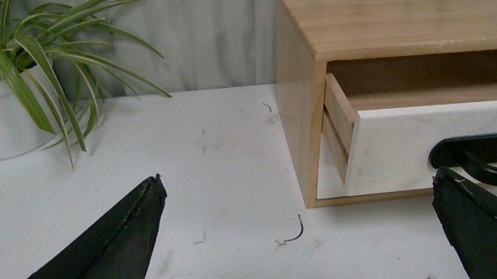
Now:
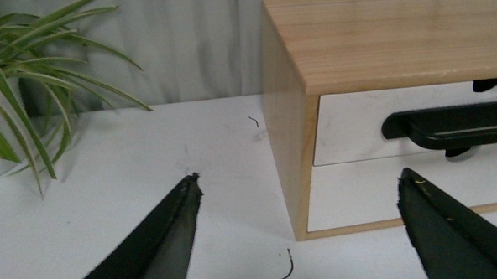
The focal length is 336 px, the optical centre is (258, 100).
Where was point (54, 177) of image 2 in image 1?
[85, 149]
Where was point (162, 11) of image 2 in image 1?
[183, 2]
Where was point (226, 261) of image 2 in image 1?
[241, 224]
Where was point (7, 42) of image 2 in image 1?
[44, 28]
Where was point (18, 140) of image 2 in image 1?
[52, 114]
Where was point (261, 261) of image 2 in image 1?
[273, 225]
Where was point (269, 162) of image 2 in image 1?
[282, 142]
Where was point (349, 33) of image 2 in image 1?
[356, 14]
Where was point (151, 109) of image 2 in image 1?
[171, 95]
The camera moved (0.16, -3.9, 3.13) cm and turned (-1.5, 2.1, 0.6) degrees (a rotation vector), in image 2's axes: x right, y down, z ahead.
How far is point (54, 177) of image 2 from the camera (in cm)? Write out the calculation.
In image 1: (85, 149)
Lens distortion: small
Corrected for the turn = (85, 149) rotated by (1.5, -2.1, -0.6) degrees = (70, 143)
Shift in y = 143 − 177 = -34 px
Pixels from centre = 143 − 100 = 43 px
Depth = (focal length × move down − pixels from centre × move ahead) / shift = (336 × (-3.9) − 43 × 3.13) / (-34) = (-1310.4 − 134.59) / (-34) = -1444.99 / (-34) = 42.5 cm
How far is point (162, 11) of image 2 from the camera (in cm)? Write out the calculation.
In image 1: (183, 2)
Lens distortion: small
Corrected for the turn = (183, 2) rotated by (1.5, -2.1, -0.6) degrees = (168, -8)
Shift in y = -8 − 11 = -19 px
Pixels from centre = -8 − 100 = -108 px
Depth = (focal length × move down − pixels from centre × move ahead) / shift = (336 × (-3.9) − (-108) × 3.13) / (-19) = (-1310.4 − (-338.04)) / (-19) = -972.36 / (-19) = 51.2 cm
